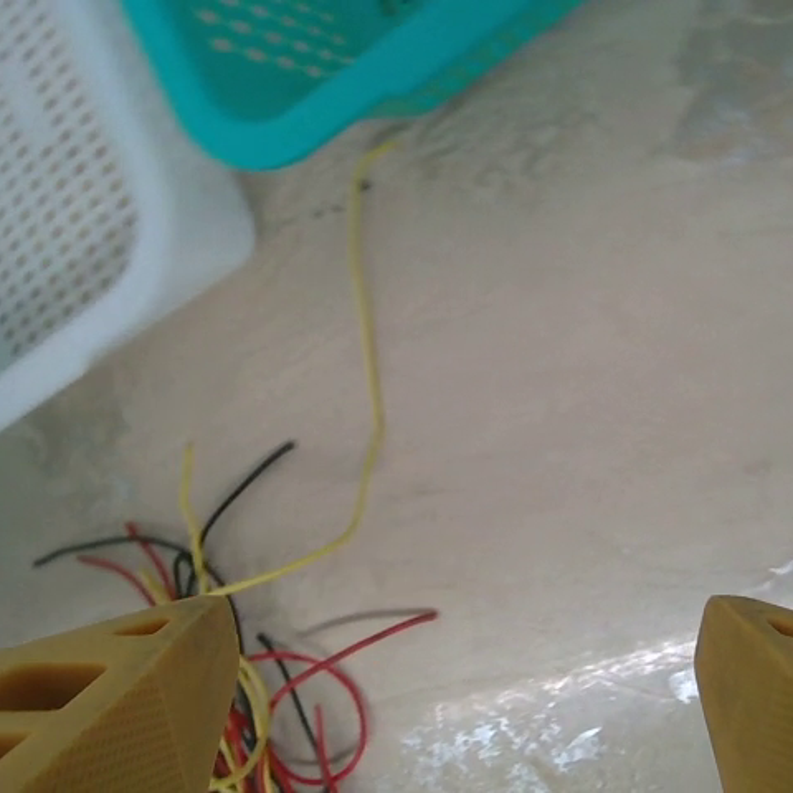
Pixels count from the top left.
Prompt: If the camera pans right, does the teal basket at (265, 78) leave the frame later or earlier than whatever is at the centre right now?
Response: Earlier

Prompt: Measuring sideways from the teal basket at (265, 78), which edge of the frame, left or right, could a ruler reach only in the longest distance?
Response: Right

